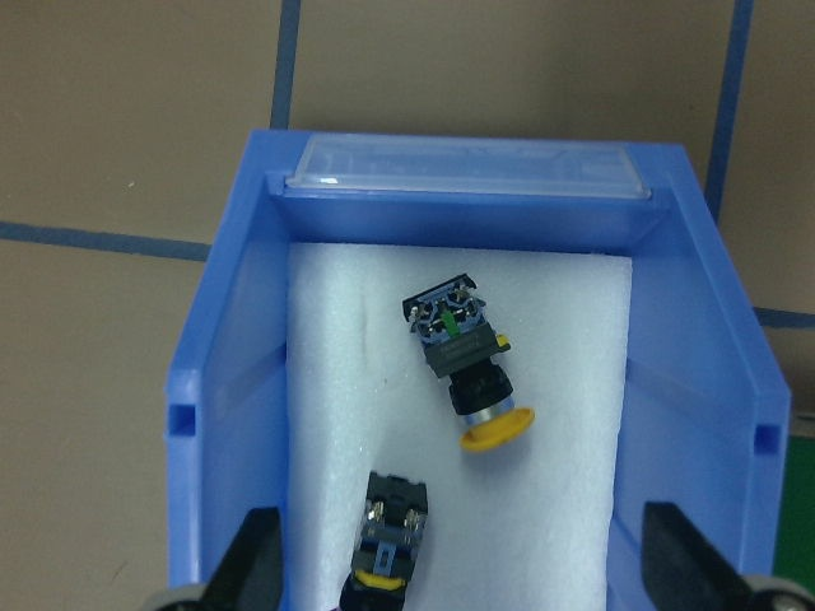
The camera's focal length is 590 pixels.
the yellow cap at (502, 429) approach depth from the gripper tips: 11.0cm
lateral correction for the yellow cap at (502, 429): right
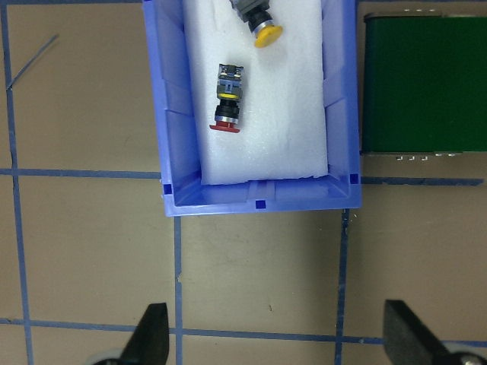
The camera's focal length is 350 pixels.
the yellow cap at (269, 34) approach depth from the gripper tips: 27.9cm
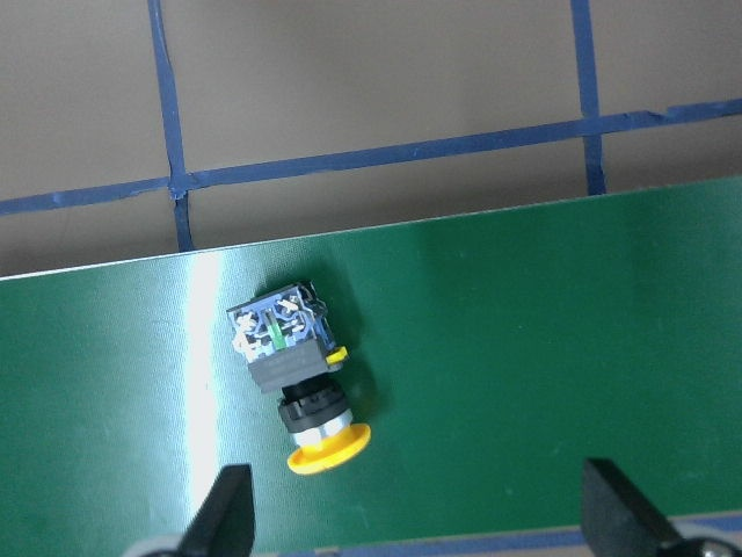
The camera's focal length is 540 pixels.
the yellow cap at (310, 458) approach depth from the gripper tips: 7.3cm
